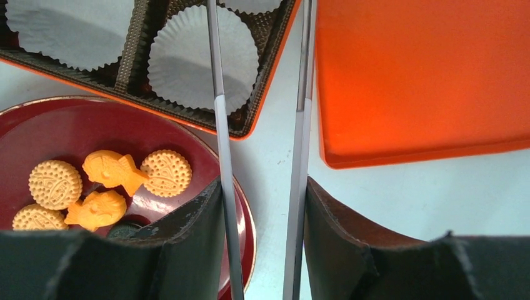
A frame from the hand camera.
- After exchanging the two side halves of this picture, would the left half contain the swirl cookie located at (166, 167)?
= no
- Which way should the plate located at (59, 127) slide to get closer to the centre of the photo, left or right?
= right
